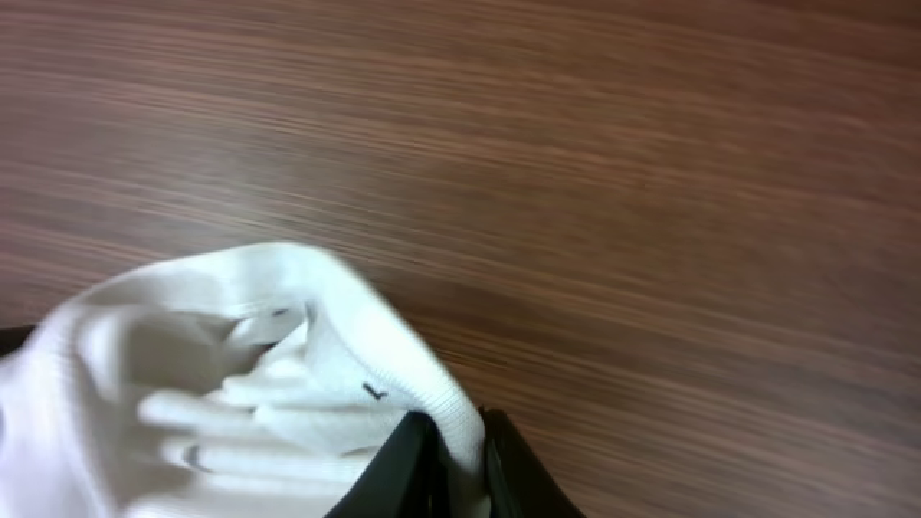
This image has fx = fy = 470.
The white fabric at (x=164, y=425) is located 85 mm from the end effector's fingertips.
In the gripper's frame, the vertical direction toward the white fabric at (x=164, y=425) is down.
